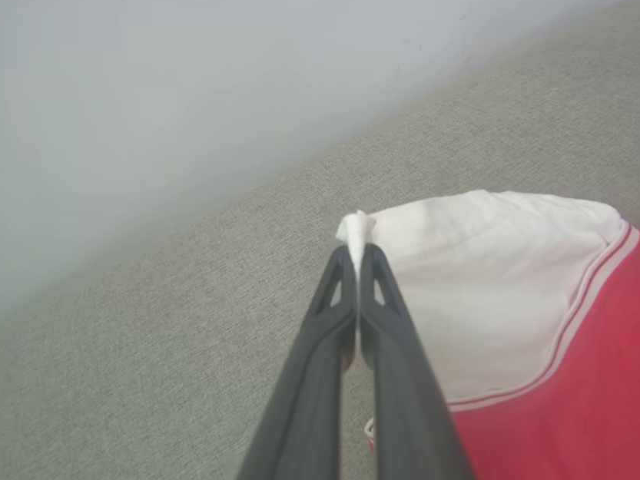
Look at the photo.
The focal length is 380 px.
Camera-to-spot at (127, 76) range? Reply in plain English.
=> I'd say 37.9 cm.
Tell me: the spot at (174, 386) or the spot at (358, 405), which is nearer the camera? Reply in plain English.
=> The spot at (358, 405), it seems.
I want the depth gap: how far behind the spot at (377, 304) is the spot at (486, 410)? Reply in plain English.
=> Around 10.6 cm, I think.
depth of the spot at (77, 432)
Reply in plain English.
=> 25.9 cm or so.
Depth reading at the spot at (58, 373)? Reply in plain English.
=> Close to 29.5 cm.
